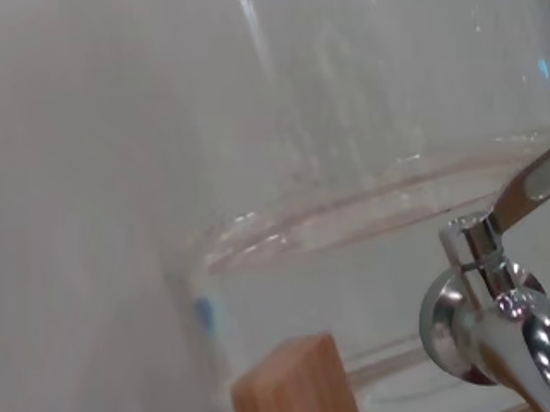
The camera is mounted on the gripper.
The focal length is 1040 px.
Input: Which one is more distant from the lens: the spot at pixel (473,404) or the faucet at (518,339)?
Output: The spot at pixel (473,404).
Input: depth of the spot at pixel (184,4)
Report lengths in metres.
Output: Approximately 0.315 m.
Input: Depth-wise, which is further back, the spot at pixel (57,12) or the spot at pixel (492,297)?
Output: The spot at pixel (57,12).
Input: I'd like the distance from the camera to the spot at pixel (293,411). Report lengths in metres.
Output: Approximately 0.250 m.
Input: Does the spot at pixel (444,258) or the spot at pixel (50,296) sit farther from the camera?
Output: The spot at pixel (50,296).
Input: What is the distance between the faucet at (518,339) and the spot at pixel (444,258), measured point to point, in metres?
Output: Approximately 0.039 m.
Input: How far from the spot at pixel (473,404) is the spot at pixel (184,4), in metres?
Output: Approximately 0.143 m.
